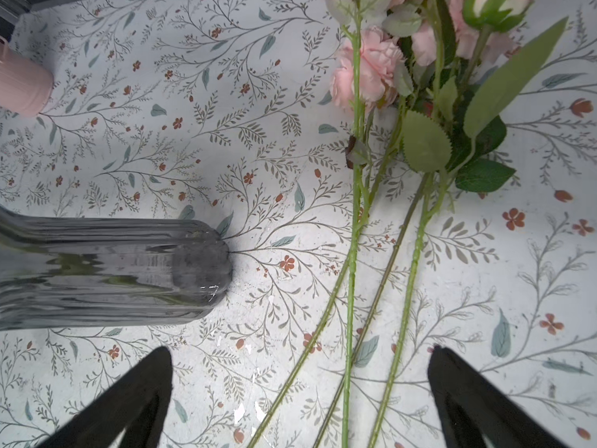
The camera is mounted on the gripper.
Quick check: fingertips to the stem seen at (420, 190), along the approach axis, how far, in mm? 174mm
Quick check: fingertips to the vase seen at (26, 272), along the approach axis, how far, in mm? 55mm
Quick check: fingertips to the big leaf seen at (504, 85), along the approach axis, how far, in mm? 114mm
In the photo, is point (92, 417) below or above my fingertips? below
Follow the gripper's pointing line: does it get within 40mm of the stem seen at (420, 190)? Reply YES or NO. NO
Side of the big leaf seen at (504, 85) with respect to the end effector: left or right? right
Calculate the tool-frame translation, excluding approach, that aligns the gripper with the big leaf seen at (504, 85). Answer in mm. right: 119mm / up: 80mm
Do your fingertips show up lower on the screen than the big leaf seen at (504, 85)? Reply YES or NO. YES
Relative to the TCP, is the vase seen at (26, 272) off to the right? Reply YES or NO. NO
